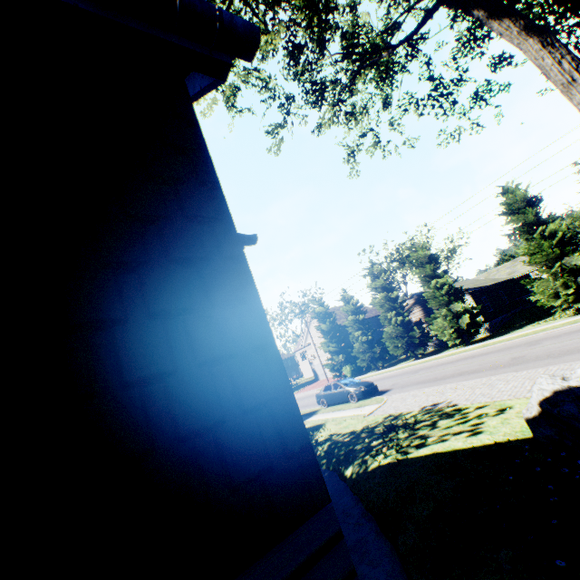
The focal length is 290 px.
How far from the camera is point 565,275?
65.2 feet

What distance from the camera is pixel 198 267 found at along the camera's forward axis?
66.7 inches

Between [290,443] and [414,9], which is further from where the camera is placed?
[414,9]

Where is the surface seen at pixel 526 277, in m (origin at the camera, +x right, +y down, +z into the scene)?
(32.64, -1.69, 40.09)

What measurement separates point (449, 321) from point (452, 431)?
778 inches

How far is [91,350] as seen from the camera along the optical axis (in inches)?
49.6

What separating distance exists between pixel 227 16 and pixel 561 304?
26620 millimetres

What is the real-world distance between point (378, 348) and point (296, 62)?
2945cm

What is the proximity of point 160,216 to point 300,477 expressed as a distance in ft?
5.36

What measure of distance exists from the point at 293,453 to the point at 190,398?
615mm

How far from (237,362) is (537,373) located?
13.4 meters

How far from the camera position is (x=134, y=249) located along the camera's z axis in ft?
5.07

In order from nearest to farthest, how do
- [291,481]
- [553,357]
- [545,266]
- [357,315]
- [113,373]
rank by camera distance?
1. [113,373]
2. [291,481]
3. [553,357]
4. [545,266]
5. [357,315]

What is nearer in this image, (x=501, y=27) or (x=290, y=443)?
(x=290, y=443)

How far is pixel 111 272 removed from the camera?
144cm

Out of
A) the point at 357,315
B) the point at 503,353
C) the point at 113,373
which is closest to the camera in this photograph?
the point at 113,373

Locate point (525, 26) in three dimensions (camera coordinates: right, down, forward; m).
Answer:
(5.37, -6.01, 6.62)

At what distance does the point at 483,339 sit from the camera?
86.4 feet

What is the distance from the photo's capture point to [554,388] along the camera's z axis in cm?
617

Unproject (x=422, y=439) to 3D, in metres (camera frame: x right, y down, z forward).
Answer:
(4.07, 4.57, 8.90)

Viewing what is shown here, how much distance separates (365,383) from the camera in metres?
19.0

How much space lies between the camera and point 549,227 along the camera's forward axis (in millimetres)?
20062
